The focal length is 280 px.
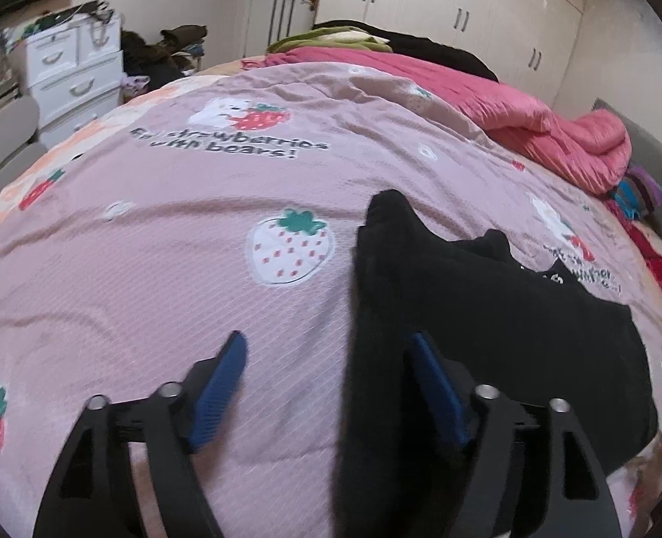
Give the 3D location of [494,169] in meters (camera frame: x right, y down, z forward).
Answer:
(0.301, -0.182, 0.420)

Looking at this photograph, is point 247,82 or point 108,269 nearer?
point 108,269

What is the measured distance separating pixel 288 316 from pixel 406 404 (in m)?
0.081

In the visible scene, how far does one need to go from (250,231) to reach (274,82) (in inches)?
15.98

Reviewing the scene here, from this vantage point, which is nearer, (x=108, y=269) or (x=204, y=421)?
(x=204, y=421)

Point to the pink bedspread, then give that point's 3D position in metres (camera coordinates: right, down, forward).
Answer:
[148,258], at (-0.123, -0.007, 0.157)

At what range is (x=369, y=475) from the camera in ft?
0.297

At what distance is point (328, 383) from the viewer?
135 mm

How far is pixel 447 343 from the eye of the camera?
14.1 cm

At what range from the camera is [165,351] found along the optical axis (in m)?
0.125

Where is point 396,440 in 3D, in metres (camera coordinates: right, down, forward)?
(0.029, 0.075, 0.101)

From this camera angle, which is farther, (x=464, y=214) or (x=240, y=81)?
(x=240, y=81)

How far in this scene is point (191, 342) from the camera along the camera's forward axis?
13.2cm

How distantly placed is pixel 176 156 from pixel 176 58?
169.2cm

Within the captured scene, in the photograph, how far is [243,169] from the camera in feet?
0.804

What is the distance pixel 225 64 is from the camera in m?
0.745

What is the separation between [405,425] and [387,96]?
1.759ft

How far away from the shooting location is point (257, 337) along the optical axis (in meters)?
0.143
